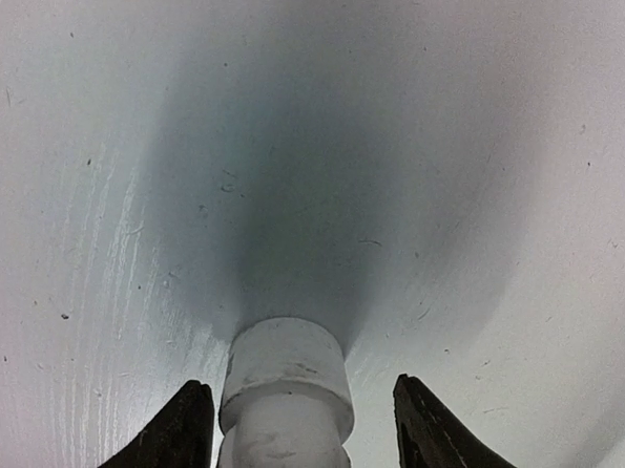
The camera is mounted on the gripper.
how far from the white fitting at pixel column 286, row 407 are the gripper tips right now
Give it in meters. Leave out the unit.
0.016
